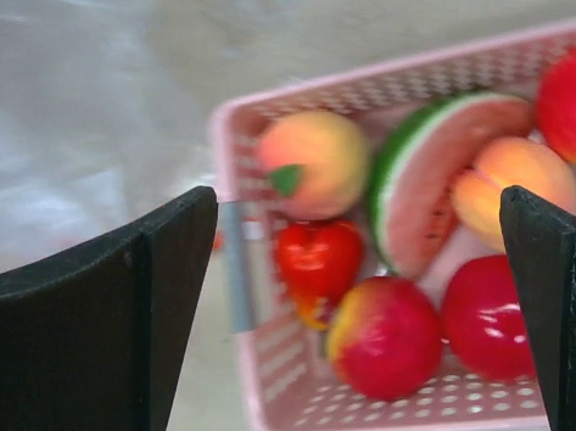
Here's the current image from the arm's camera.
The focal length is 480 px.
remaining fingertip advance to the peach located at (512, 161)	9 cm
claw tip to the basket located at (292, 388) distance	22 cm
required lateral move for the peach located at (512, 161)	Right
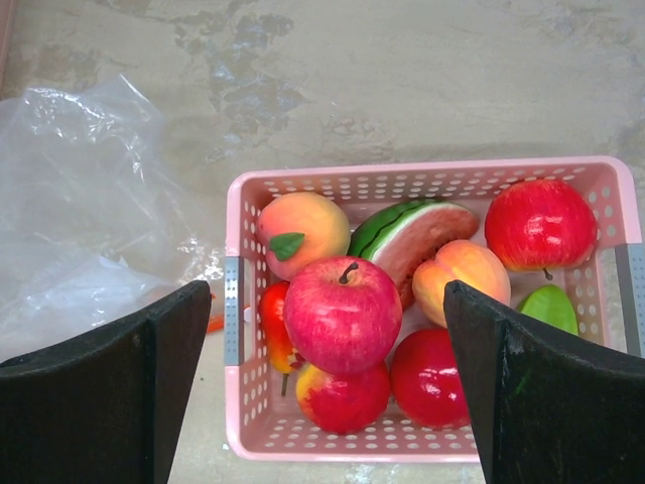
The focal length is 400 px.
remaining fingertip advance to the red apple located at (344, 313)	4 cm
required lateral move for the red apple located at (344, 313)	Right
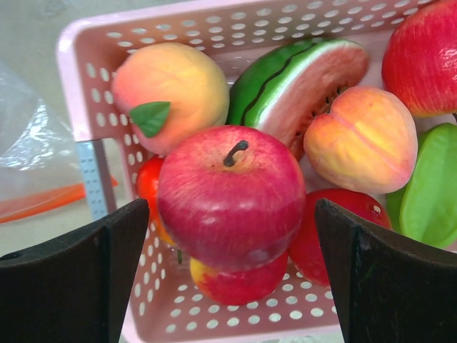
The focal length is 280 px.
remaining fingertip advance to the peach located at (360, 146)	4 cm
required lateral move for the peach located at (360, 146)	Right
